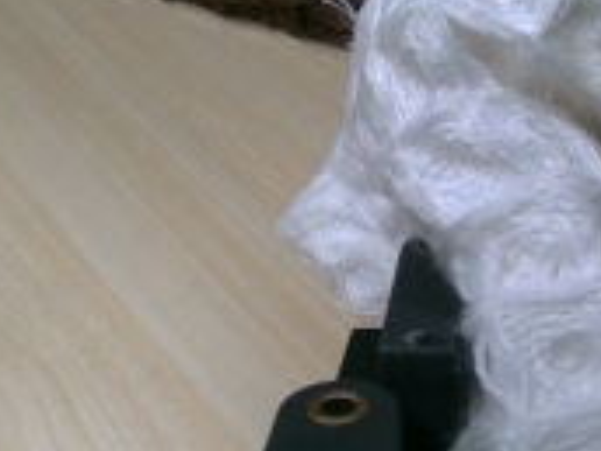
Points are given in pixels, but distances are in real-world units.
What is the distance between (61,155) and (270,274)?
7.8 centimetres

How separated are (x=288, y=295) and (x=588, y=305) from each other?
107mm

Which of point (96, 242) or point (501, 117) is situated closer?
point (501, 117)

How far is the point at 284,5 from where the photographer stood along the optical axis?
226 mm

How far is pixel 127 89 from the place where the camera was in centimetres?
23.8

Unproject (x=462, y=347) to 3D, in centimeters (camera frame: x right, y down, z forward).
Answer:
(1.7, 1.3, 7.7)

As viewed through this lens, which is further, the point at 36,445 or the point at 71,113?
the point at 71,113

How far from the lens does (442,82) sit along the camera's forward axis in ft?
0.290

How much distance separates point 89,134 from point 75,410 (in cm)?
8.7

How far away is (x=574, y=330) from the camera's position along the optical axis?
0.071 metres

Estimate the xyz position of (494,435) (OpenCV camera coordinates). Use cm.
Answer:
(1.9, 2.0, 7.1)

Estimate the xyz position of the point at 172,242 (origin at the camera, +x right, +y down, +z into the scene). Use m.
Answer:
(-0.029, 0.004, 0.194)

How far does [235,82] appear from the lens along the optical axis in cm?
22.9

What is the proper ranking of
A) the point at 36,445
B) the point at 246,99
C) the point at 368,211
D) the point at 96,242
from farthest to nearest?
the point at 246,99 > the point at 96,242 > the point at 36,445 > the point at 368,211

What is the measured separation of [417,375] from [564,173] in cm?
2.8

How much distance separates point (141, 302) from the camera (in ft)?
0.604

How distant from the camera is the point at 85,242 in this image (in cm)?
20.1

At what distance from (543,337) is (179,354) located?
0.369ft

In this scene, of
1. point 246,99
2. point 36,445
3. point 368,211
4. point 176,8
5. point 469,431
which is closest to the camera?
point 469,431

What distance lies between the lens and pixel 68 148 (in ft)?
0.739

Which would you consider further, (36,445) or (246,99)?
(246,99)

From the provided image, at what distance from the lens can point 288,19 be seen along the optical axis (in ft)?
0.754

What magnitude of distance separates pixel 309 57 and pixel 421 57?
145mm
